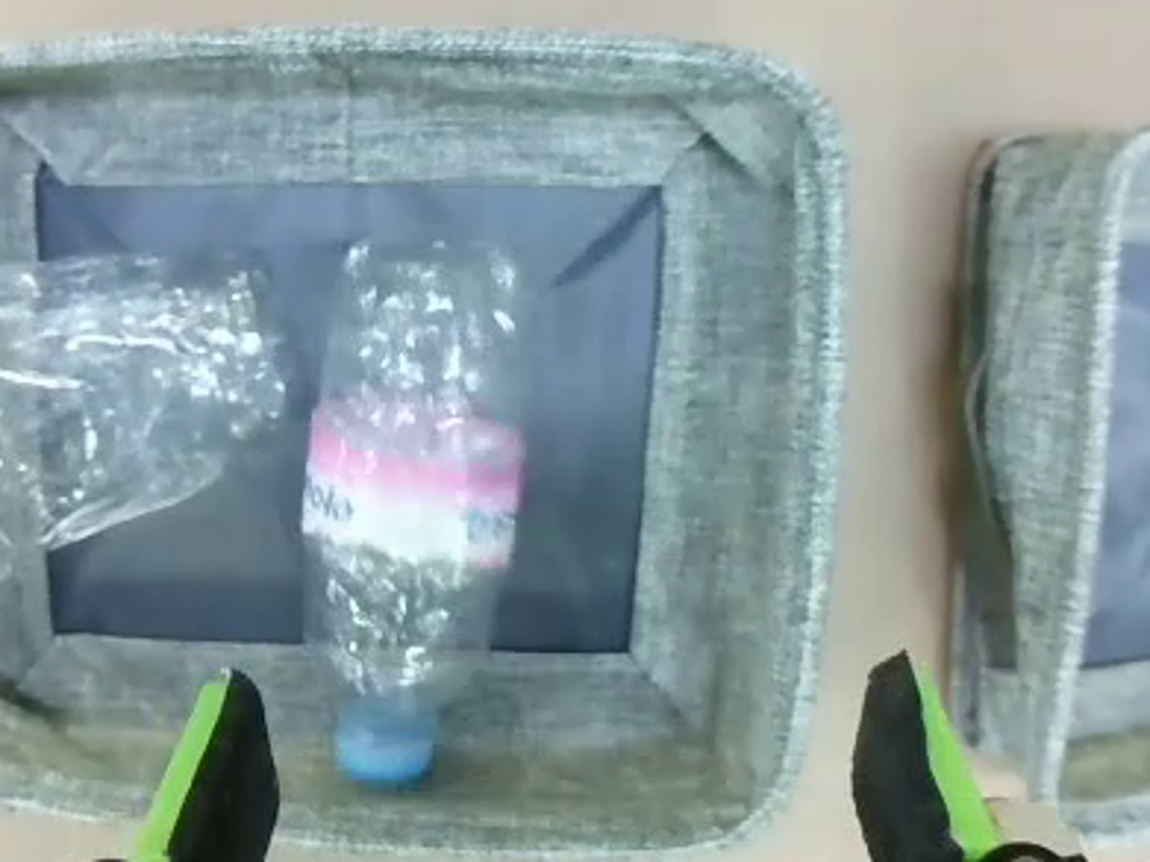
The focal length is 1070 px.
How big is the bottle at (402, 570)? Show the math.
Real size ≈ 17.0 cm
Edges: (376, 780), (443, 243)
Size in the image = √((443 − 376)² + (780 − 243)²) = 541 px
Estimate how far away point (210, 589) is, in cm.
35.7
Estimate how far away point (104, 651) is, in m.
0.36
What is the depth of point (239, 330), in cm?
31.4
